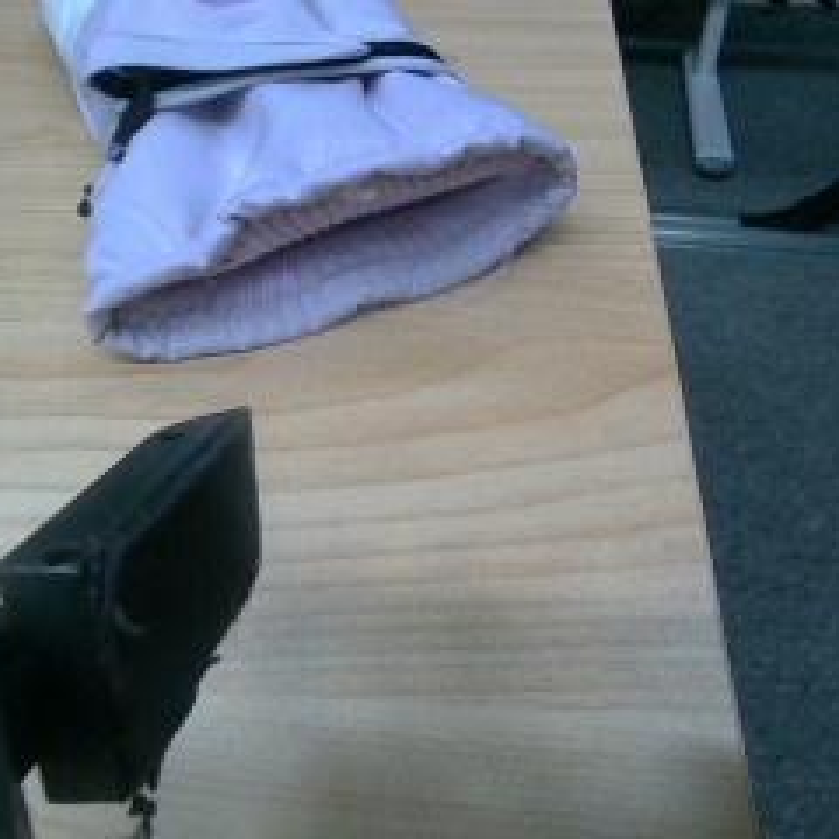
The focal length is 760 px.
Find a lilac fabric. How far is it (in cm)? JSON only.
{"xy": [326, 183], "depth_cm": 16.0}
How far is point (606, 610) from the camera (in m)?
0.132
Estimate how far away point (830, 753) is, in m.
0.740
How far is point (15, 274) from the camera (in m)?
0.196
